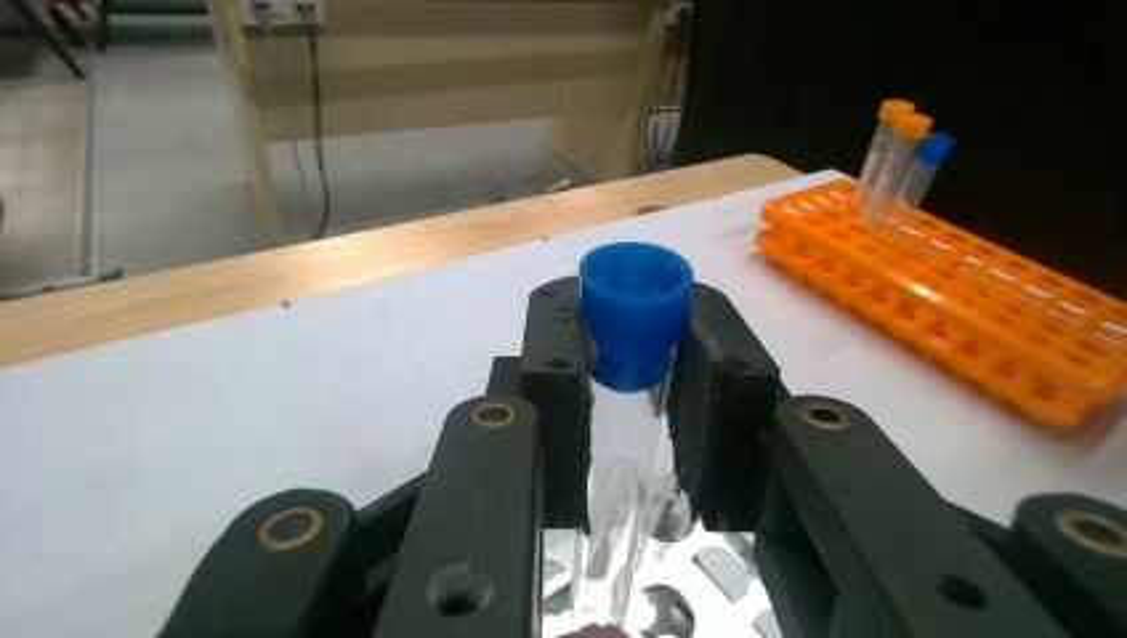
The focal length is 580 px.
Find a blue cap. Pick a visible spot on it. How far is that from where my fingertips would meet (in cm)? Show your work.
Where the fingertips would meet: pixel (612, 357), depth ≈ 11.4 cm
Blue cap: pixel (636, 275), depth ≈ 11.1 cm
Forward = object depth − fingertip depth = 11.1 − 11.4 = -0.3 cm
Right of the fingertips ≈ 0.4 cm
Down from the fingertips ≈ -1.6 cm
Distance = √(forward² + right² + down²) = √((-0.3)² + 0.4² + (-1.6)²) = 1.7 cm
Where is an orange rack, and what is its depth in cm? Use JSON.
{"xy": [1019, 328], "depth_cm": 34.9}
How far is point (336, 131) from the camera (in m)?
1.459
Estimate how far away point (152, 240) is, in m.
1.601
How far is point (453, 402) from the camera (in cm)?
31.7
